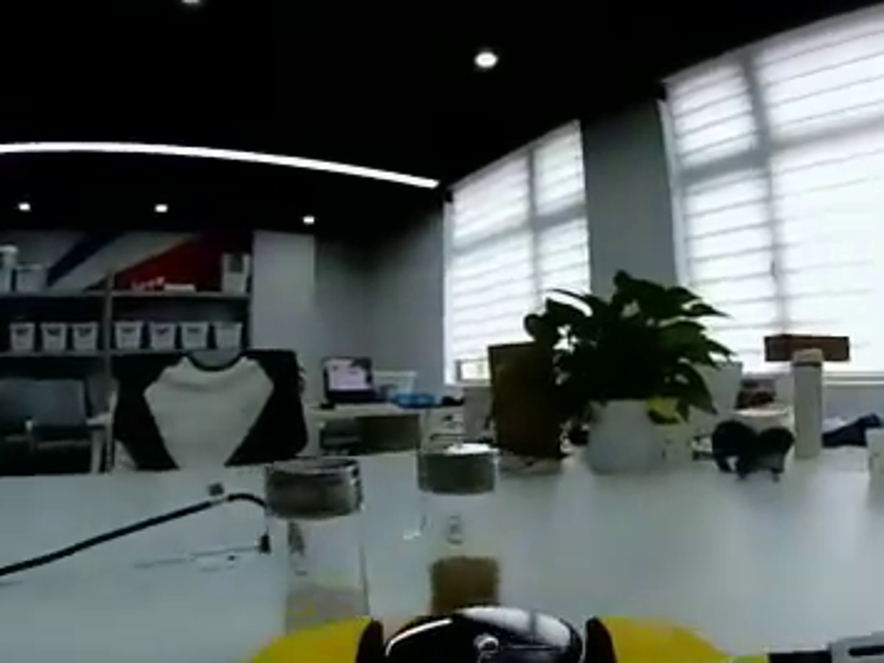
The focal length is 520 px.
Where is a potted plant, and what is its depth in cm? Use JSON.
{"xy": [631, 352], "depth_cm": 90.7}
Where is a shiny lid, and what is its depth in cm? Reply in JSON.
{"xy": [459, 469], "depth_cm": 31.1}
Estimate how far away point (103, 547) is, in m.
0.415
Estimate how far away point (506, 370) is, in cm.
114.9
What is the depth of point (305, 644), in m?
0.093
